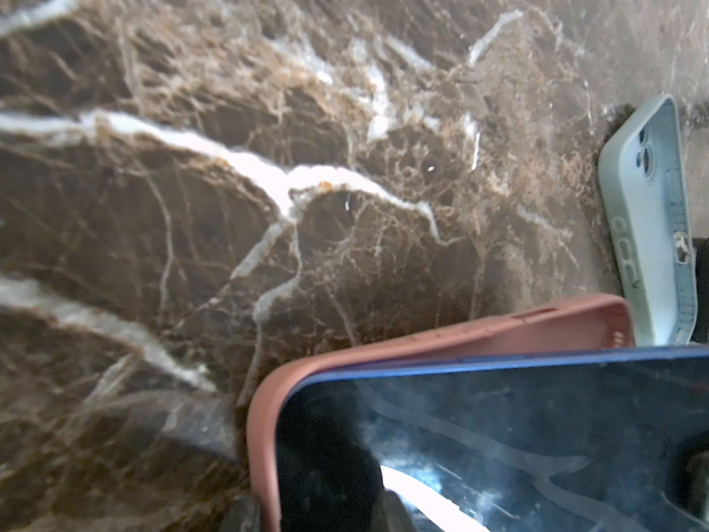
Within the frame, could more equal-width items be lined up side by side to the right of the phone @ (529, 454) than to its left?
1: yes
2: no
2
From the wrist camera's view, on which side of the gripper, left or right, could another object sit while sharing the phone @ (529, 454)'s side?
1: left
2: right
2
